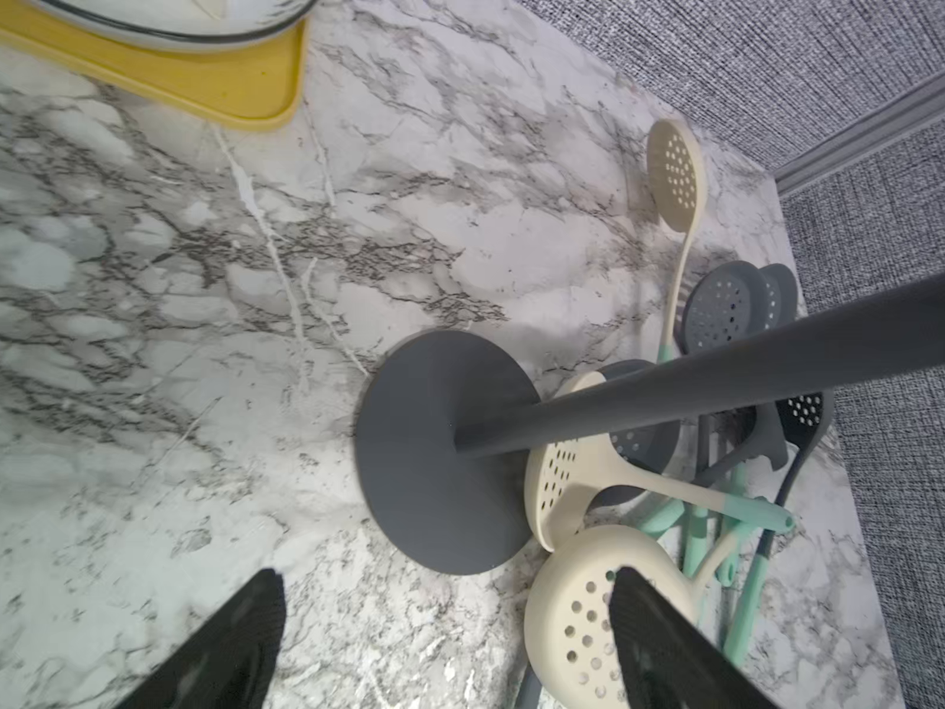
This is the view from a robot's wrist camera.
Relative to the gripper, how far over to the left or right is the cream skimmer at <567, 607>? right by 0.069 metres
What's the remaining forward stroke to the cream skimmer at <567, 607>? approximately 0.073 metres
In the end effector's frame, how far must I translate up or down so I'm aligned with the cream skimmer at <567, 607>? down by 0.121 metres
